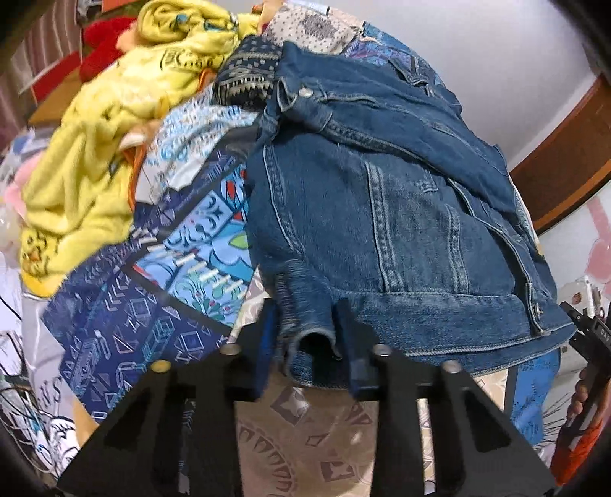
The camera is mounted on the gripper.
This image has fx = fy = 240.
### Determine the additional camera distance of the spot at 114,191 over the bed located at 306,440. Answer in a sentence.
Depth difference is 11 cm.

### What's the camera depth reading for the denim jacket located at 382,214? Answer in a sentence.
That's 17 cm.

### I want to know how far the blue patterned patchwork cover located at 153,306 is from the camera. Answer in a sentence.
It's roughly 13 cm from the lens.

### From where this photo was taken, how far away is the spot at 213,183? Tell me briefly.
Approximately 20 cm.

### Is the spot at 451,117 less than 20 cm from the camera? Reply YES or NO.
NO

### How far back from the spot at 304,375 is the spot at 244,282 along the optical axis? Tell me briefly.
Something like 5 cm.

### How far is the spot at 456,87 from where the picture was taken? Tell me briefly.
Roughly 117 cm.

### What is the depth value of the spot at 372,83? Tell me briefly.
Close to 27 cm.

